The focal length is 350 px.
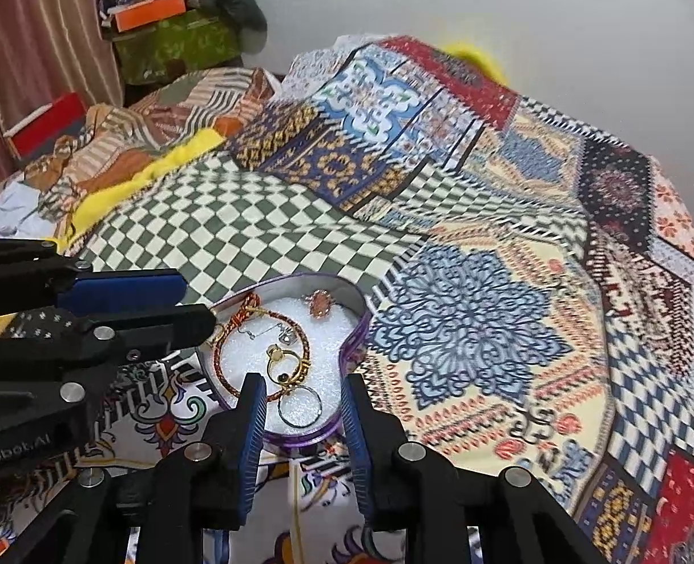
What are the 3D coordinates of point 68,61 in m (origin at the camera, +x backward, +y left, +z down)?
(-0.986, 1.213, -1.053)

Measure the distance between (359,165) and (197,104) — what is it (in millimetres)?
683

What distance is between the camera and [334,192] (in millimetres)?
335

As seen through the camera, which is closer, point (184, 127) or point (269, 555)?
point (269, 555)

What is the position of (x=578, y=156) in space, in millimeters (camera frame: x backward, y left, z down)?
(-487, -408, -218)

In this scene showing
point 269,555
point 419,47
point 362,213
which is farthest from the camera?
point 419,47

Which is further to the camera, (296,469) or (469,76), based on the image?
(469,76)

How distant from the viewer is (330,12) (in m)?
1.110

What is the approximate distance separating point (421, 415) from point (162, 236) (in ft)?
0.759

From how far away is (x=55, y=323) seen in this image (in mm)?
211

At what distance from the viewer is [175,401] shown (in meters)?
0.189

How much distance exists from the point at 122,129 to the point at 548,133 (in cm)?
92.5

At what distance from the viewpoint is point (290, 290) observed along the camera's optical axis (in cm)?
20.9

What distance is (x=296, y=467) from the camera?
16.0cm

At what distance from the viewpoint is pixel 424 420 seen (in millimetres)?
175

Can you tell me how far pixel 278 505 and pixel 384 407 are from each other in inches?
3.15

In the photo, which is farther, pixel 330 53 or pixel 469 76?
pixel 469 76

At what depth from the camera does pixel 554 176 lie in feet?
1.511

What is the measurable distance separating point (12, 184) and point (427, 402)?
93.2cm

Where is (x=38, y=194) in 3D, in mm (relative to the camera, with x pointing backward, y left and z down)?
(-510, 634, -197)

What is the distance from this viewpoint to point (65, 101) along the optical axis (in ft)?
2.409

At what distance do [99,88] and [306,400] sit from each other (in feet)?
5.954

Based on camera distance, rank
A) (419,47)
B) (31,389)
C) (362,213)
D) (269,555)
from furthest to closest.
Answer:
(419,47) → (362,213) → (269,555) → (31,389)
